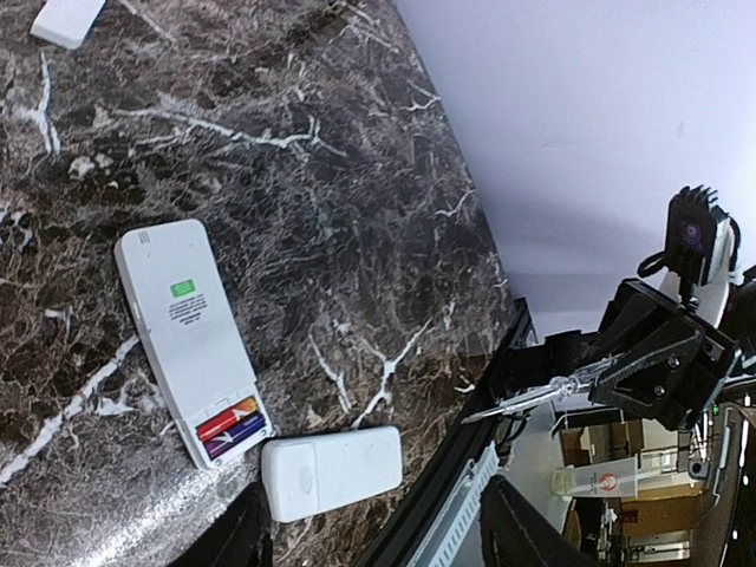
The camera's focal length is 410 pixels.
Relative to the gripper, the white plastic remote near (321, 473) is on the left.
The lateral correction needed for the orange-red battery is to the left.
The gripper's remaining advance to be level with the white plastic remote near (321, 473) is 0.113m.
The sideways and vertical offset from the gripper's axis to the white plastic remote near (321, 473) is 0.034m to the left and 0.127m down.
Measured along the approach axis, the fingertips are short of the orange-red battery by 0.092m.
